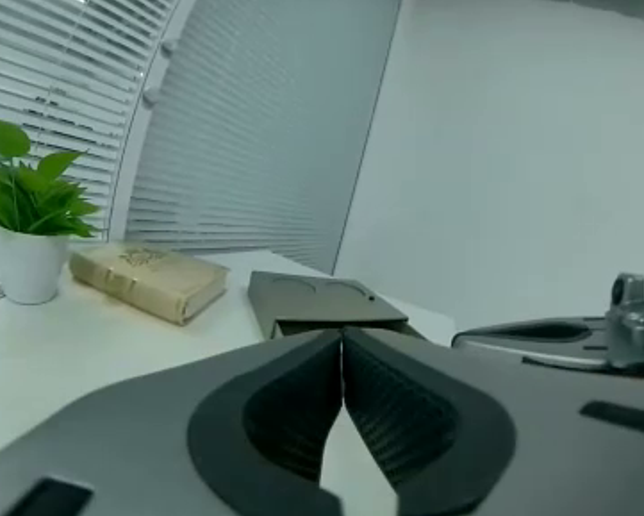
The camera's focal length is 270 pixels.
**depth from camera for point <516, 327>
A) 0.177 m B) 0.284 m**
A)

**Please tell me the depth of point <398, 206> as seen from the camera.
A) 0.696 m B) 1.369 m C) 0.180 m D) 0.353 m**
B)

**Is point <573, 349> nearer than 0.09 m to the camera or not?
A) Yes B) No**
B)

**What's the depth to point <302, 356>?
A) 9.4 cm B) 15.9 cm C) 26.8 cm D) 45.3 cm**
A)

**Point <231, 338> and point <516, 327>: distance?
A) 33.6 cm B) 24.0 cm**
A)

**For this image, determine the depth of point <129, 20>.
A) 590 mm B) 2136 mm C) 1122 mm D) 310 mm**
D)

